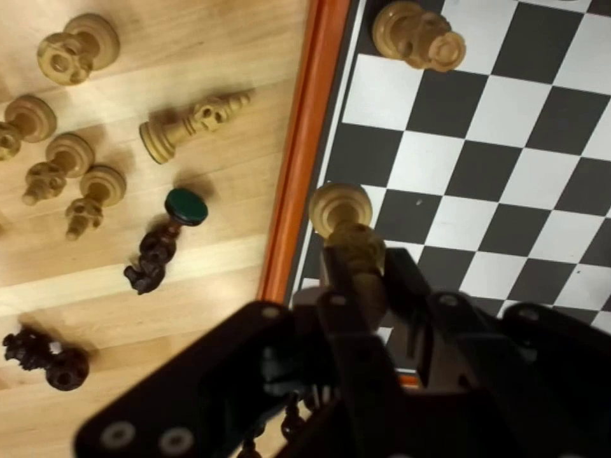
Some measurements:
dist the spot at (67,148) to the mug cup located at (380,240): Not in this picture
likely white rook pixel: (417,38)
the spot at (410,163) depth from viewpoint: 295 mm
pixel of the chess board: (298,159)
